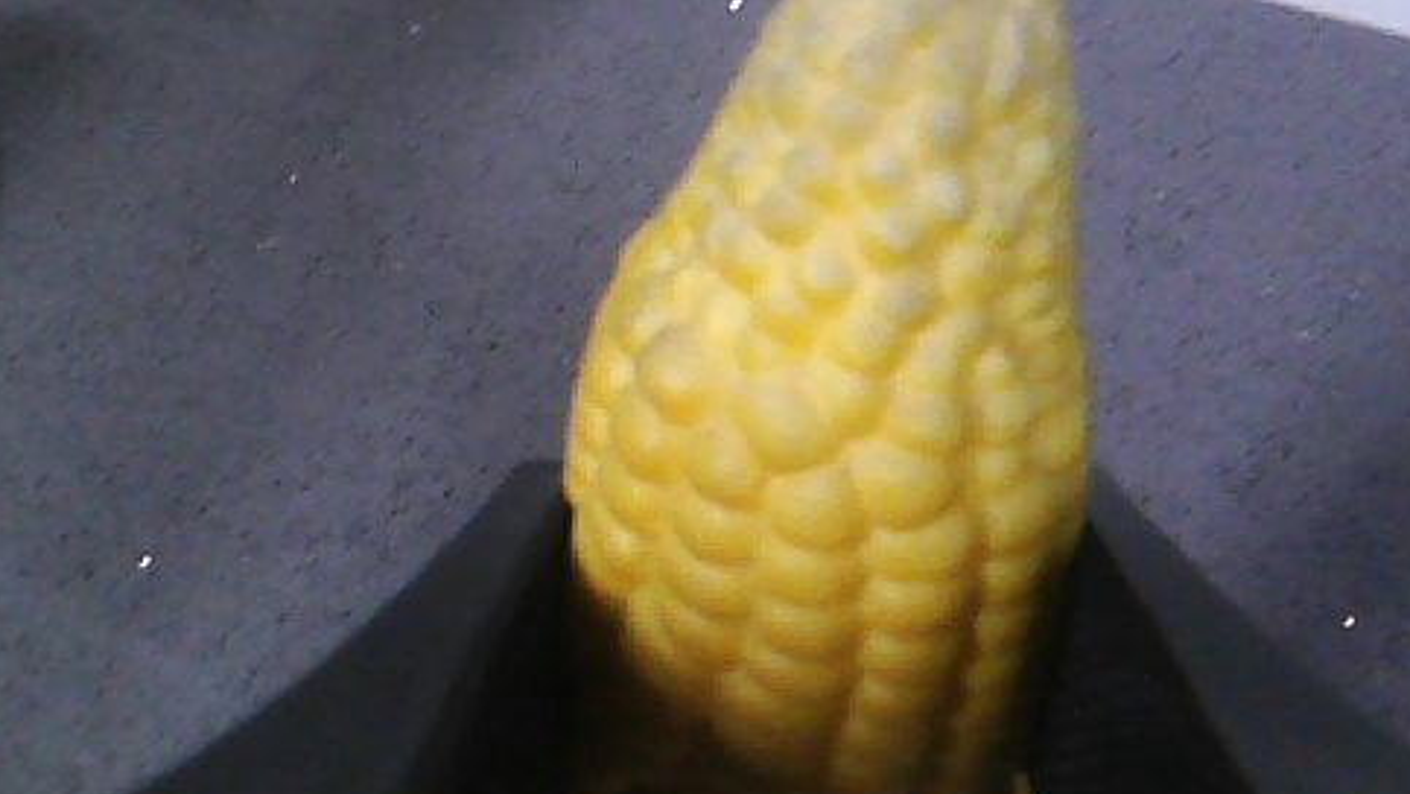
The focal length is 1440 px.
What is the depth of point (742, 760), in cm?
10.0
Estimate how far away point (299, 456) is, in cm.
49.4
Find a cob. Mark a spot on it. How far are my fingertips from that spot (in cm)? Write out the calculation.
Where the fingertips would meet: pixel (820, 569), depth ~ 12.0 cm
Cob: pixel (827, 456), depth ~ 9.3 cm
Forward = object depth - fingertip depth = 9.3 - 12.0 = -2.7 cm
Right of the fingertips ~ 0.0 cm
Down from the fingertips ~ -1.4 cm
Distance = sqrt(forward**2 + right**2 + down**2) = sqrt((-2.7)**2 + 0.0**2 + (-1.4)**2) = 3.0 cm
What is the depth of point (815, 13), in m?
0.092
